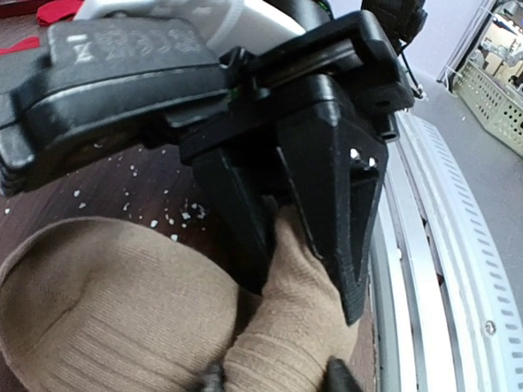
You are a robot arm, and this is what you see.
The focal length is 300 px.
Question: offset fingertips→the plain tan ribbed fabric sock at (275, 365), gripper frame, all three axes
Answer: 0.0 centimetres right, then 1.3 centimetres up, then 0.6 centimetres back

